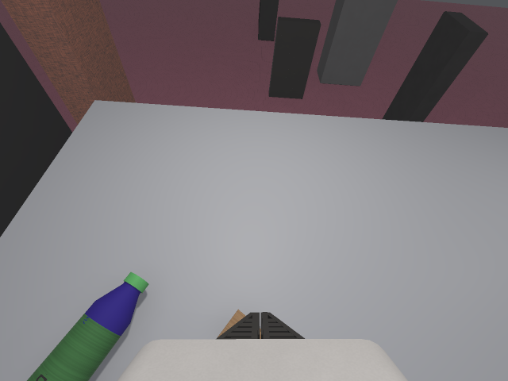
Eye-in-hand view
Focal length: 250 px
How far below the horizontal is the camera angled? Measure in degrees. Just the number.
53
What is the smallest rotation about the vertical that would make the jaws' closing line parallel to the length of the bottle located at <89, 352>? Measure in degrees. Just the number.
63
